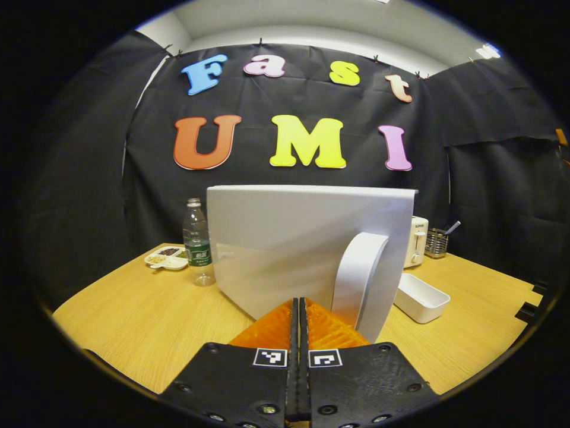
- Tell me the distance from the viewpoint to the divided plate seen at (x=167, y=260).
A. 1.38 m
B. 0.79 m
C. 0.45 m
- C
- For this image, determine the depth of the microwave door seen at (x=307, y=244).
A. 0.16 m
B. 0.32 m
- A
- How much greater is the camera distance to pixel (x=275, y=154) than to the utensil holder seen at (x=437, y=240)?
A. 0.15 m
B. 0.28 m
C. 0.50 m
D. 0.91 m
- B
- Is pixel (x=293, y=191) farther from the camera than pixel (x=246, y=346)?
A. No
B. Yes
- B
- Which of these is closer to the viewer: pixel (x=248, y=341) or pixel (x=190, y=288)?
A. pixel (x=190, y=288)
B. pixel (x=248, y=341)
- B
